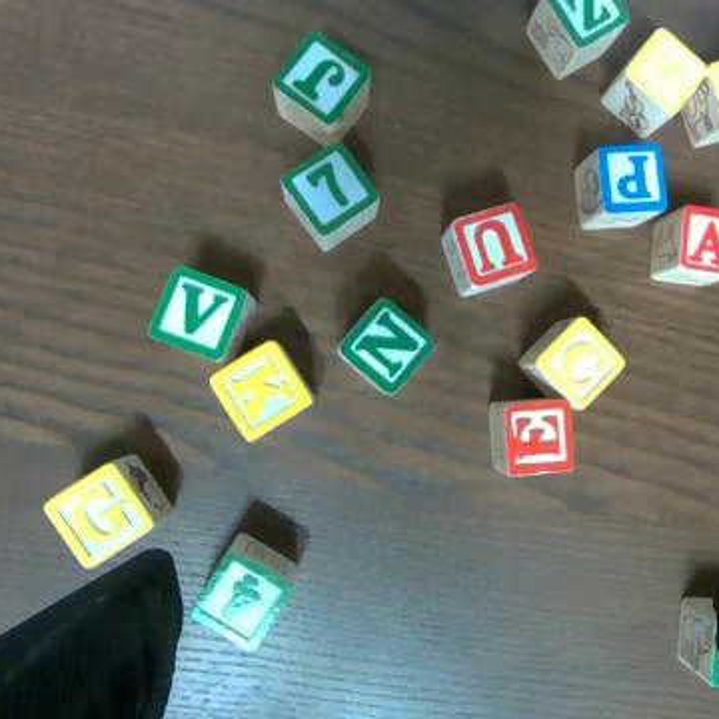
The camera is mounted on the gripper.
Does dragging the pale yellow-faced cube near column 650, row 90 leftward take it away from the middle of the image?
no
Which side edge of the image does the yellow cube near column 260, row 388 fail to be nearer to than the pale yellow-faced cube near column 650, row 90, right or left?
right
